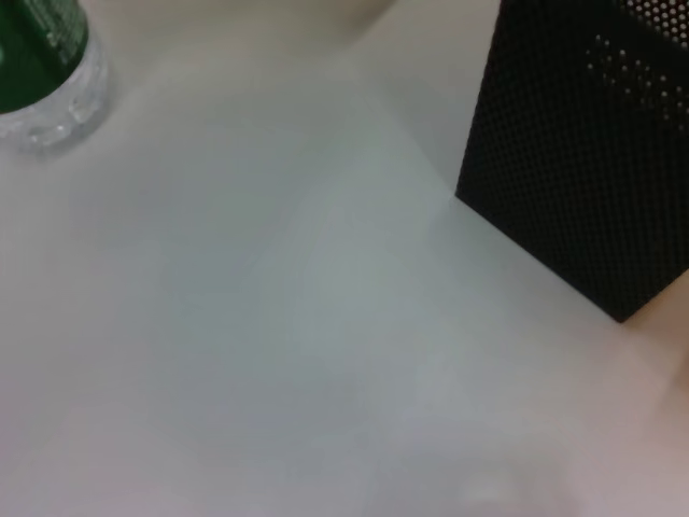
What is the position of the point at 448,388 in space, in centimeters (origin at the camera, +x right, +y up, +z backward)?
(3.1, -4.1, -20.8)

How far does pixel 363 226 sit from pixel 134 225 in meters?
0.08

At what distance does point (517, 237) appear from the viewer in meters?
0.22

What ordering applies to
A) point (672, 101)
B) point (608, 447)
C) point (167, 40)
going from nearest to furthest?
1. point (672, 101)
2. point (608, 447)
3. point (167, 40)

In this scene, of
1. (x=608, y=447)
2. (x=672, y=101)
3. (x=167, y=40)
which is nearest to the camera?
(x=672, y=101)

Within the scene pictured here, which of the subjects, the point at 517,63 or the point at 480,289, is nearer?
the point at 517,63

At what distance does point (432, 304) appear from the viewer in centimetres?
21.9

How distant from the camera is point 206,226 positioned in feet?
0.76

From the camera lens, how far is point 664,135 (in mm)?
145

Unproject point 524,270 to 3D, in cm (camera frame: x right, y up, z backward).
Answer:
(5.9, -0.4, -22.3)

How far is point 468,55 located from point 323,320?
12.1cm

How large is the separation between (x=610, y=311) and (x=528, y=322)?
0.03 meters

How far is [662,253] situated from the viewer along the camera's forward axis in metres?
0.18

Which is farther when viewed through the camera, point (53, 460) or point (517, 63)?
point (53, 460)

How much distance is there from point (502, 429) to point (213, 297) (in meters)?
0.10

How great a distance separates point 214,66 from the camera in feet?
0.85

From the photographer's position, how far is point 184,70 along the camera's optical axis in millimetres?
257

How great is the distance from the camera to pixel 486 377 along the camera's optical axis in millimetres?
210

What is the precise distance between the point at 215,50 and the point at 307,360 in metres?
0.13

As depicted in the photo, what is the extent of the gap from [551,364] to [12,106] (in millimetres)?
195

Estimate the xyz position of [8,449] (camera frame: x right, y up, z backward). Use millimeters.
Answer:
(-107, -59, -205)

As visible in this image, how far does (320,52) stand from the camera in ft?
0.85

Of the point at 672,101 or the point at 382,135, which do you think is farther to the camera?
the point at 382,135
